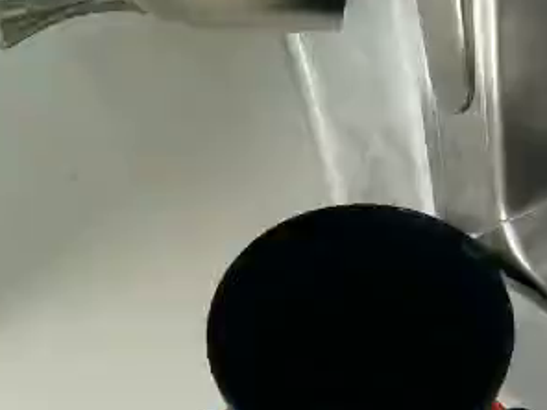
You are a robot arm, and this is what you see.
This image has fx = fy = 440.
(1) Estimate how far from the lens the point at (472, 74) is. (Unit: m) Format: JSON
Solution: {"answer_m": 0.336}
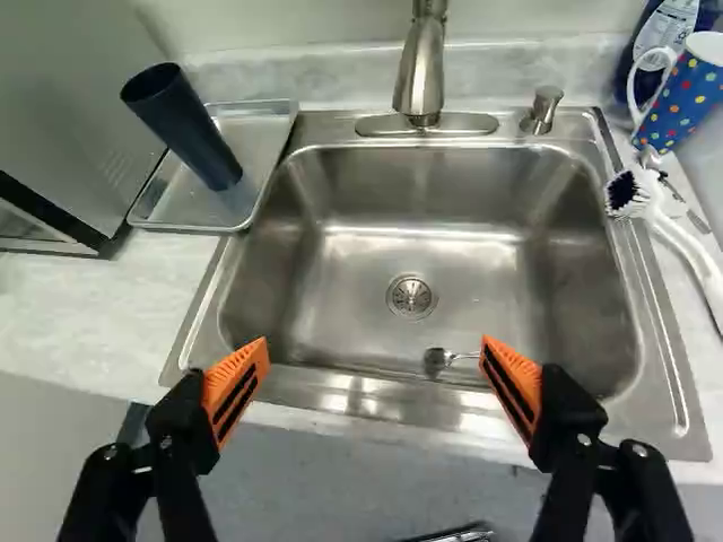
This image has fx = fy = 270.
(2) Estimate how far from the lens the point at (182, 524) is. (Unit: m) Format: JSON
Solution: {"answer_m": 0.079}
